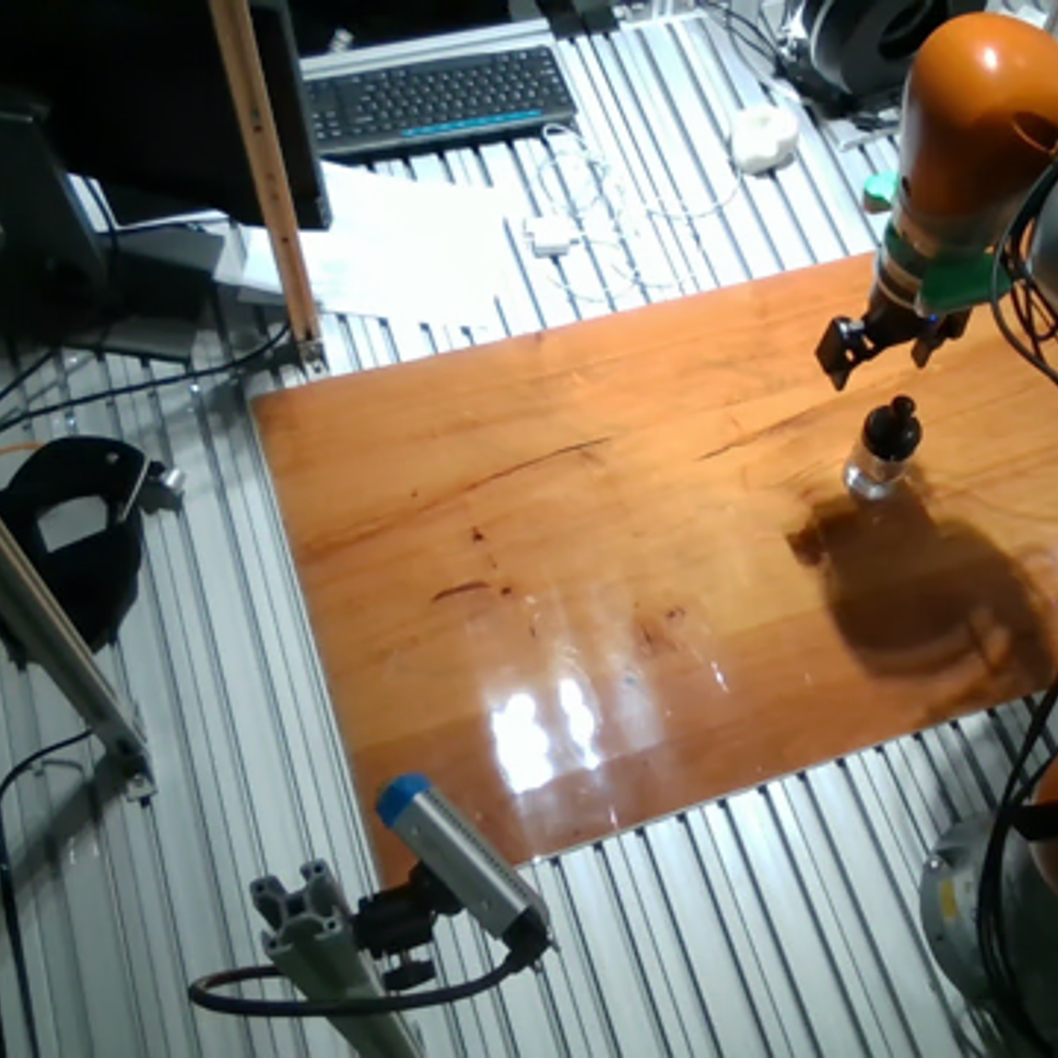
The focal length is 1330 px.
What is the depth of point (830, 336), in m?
1.25
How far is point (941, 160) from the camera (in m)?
0.99
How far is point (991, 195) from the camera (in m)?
1.01
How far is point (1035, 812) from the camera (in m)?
0.98
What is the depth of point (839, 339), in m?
1.23
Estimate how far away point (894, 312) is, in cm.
119.7
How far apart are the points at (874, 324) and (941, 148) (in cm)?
26.1
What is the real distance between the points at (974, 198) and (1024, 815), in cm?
46.7
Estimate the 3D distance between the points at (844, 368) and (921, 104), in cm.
33.1
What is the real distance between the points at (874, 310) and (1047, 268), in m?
0.34
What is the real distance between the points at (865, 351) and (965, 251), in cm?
18.8
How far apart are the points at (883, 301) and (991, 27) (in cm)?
29.7
